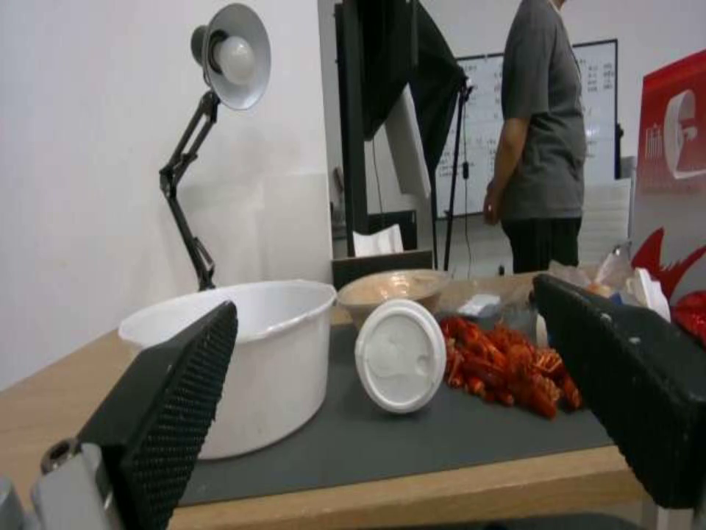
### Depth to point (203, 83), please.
Close to 81.6 centimeters.

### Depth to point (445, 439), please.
Close to 31.2 centimeters.

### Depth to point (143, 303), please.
Close to 86.1 centimeters.

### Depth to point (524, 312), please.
Close to 55.2 centimeters.

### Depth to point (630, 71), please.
Close to 265.8 centimeters.

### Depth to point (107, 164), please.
Close to 81.5 centimeters.

